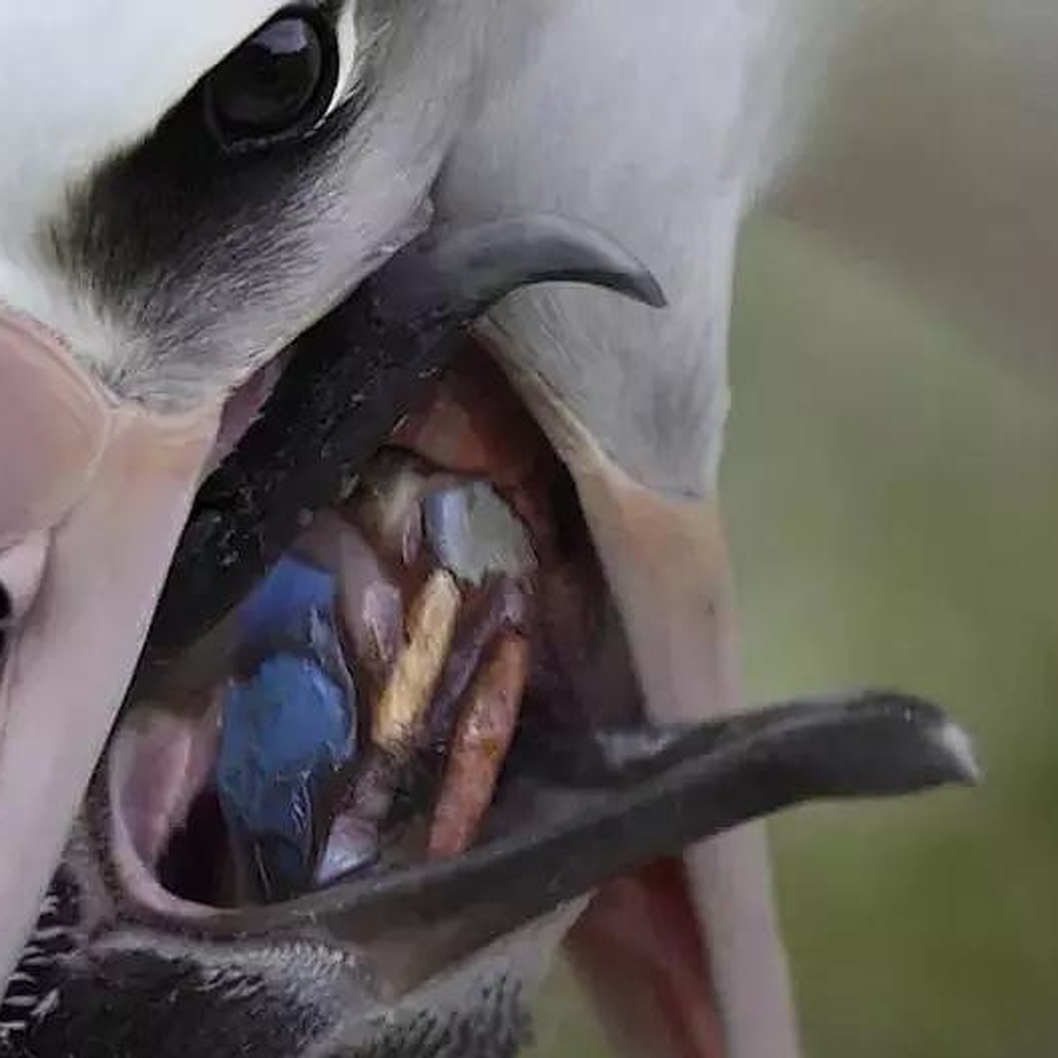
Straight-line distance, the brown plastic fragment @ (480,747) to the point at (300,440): 0.050 m.
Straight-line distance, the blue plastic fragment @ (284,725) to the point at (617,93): 0.086 m.
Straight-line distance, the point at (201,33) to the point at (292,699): 0.094 m.
